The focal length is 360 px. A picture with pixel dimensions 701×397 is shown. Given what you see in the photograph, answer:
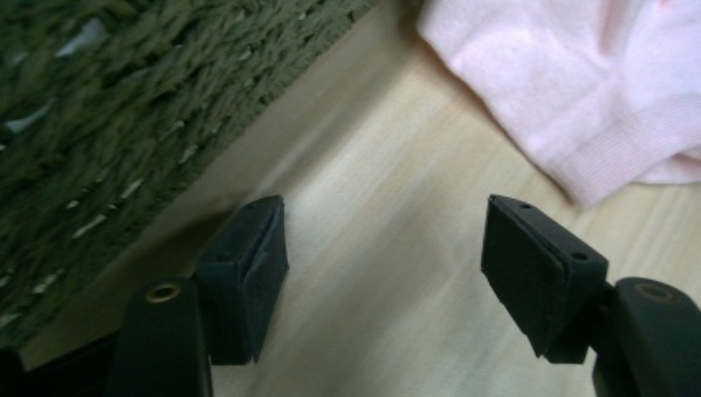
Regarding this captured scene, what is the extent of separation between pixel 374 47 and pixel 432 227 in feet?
0.226

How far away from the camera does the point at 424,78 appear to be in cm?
13.2

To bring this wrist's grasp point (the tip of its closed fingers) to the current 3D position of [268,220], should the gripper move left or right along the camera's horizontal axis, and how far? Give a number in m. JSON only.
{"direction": "left", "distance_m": 0.028}

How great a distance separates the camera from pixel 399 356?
108mm

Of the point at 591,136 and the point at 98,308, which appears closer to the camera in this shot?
the point at 98,308

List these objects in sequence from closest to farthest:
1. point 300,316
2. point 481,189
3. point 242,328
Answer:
point 242,328 → point 300,316 → point 481,189

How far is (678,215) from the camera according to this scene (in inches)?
5.38

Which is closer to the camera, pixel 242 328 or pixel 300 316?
pixel 242 328

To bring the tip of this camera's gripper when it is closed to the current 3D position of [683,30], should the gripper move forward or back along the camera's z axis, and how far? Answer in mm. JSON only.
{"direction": "forward", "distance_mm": 18}

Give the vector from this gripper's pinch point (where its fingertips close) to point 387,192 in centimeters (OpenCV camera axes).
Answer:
(0.3, -0.9, 0.5)

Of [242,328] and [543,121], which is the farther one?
[543,121]

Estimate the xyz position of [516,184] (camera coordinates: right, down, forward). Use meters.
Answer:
(0.059, -0.005, 0.128)

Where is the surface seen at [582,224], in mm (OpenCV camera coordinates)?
(84, 9, 129)

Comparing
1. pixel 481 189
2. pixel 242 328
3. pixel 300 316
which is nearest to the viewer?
pixel 242 328

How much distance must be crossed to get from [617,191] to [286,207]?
0.123 m

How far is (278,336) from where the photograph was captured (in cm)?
10.3

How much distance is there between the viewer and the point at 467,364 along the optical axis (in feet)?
0.363

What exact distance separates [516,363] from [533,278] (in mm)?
55

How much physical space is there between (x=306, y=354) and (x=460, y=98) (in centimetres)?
10.2

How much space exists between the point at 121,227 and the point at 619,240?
0.162 metres

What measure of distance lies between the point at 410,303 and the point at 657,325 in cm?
6.5

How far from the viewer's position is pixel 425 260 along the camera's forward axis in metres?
0.115

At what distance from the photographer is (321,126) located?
0.120m

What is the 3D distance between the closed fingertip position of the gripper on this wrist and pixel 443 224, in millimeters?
22

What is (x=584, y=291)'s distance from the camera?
0.065 metres

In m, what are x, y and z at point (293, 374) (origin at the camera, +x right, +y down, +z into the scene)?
(-0.016, 0.050, 0.101)

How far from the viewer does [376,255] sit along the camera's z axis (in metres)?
0.113
